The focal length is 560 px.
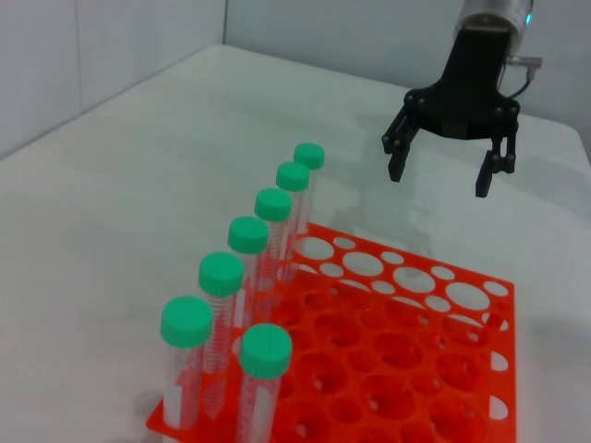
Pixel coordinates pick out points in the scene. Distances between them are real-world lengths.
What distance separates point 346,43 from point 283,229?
23.81 inches

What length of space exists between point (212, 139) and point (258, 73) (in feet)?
0.777

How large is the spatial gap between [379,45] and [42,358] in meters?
0.672

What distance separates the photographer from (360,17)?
830 millimetres

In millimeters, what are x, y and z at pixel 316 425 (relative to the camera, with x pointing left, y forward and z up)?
(-13, 281, -101)

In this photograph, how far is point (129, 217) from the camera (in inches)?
18.97

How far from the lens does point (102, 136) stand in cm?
59.1

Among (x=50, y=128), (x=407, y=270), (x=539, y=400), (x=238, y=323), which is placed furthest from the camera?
(x=50, y=128)

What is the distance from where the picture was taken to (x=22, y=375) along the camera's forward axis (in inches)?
13.22

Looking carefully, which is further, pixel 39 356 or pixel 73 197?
pixel 73 197

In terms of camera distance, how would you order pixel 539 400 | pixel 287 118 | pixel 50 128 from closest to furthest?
1. pixel 539 400
2. pixel 50 128
3. pixel 287 118

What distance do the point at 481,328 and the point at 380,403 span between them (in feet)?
0.304

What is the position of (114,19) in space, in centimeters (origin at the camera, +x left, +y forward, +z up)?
(18.7, 60.6, 21.8)

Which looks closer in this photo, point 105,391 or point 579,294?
point 105,391

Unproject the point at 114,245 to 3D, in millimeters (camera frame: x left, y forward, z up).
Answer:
(138, 448, -17)

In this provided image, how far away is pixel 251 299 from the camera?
316 mm

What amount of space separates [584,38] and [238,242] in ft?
2.352

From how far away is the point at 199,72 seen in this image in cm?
78.8

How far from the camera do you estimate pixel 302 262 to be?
1.244ft

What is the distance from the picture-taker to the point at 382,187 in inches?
23.44

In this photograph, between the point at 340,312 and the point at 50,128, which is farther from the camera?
the point at 50,128

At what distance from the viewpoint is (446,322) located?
354mm

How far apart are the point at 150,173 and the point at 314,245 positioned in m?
0.212
